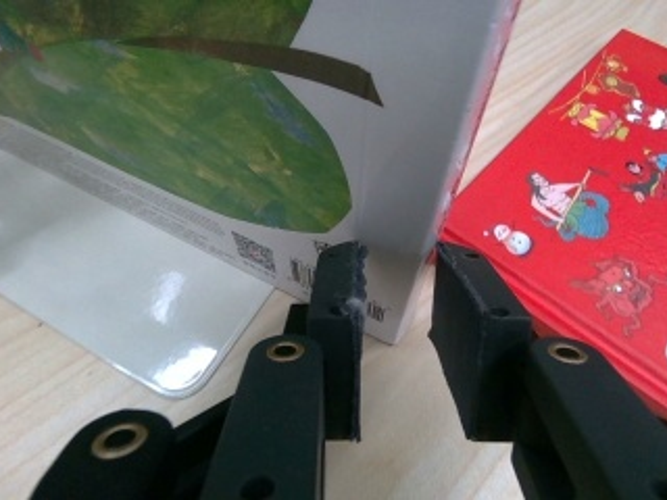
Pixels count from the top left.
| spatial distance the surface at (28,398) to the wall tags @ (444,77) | Not found. |
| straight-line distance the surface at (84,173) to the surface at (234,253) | 64 mm. |
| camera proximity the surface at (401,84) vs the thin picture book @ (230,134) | The surface at (401,84). |
